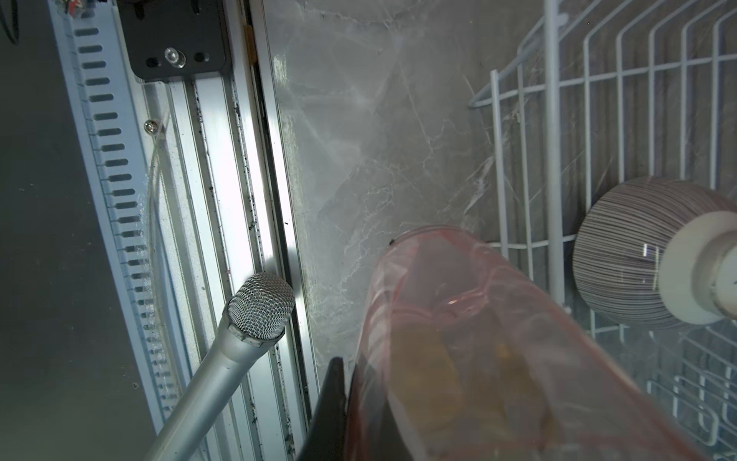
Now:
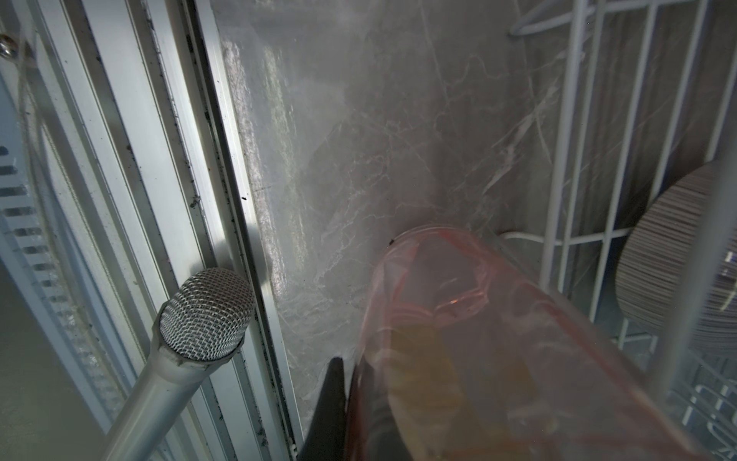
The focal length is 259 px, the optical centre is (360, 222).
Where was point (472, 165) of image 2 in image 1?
[454, 192]
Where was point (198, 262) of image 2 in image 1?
[251, 272]
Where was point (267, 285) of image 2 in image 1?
[300, 292]
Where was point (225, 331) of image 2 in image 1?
[276, 315]
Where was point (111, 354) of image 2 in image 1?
[174, 352]
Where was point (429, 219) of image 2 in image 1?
[425, 234]
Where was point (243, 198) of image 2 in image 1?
[286, 223]
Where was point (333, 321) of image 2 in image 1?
[353, 321]
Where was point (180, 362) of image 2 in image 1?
[243, 337]
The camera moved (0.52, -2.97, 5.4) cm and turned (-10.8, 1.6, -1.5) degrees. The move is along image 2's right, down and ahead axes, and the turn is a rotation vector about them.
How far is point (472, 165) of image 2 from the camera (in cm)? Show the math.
Same point in image 1: (454, 192)
Lens distortion: small
With the camera's turn undone = (454, 192) rotated by (10.8, -1.6, 1.5) degrees = (451, 144)
Disparity in x = 451 − 472 = -21 px
Pixels from centre = 451 − 360 = 91 px
Depth = (focal length × move right − pixels from centre × move ahead) / disparity = (259 × 0.52 − 91 × 5.4) / (-21) = (134.68 − 491.4) / (-21) = -356.72 / (-21) = 17.0 cm
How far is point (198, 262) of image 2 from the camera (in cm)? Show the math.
Same point in image 1: (251, 272)
Lens distortion: small
With the camera's turn undone = (251, 272) rotated by (10.8, -1.6, 1.5) degrees = (244, 220)
Disparity in x = 244 − 198 = 46 px
Pixels from centre = 244 − 360 = -116 px
Depth = (focal length × move right − pixels from centre × move ahead) / disparity = (259 × 0.52 − (-116) × 5.4) / 46 = (134.68 − (-626.4)) / 46 = 761.08 / 46 = 16.5 cm
